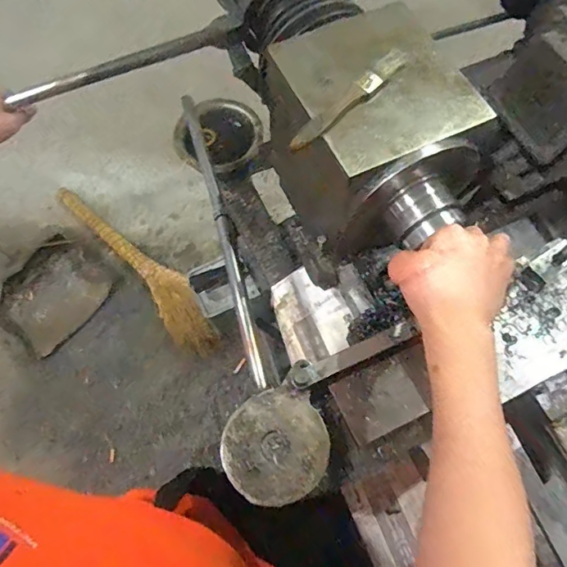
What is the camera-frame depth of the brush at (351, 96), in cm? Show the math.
Edges: (292, 150), (404, 53)
Physical span across the line of sight: about 13.8 cm
Span in pixels = sqrt((404 - 292)^2 + (150 - 53)^2) = 148 px
Focal length: about 480 px
Depth = focal length * physical span / span in pixels = 480 * 13.8 / 148 = 44.8 cm
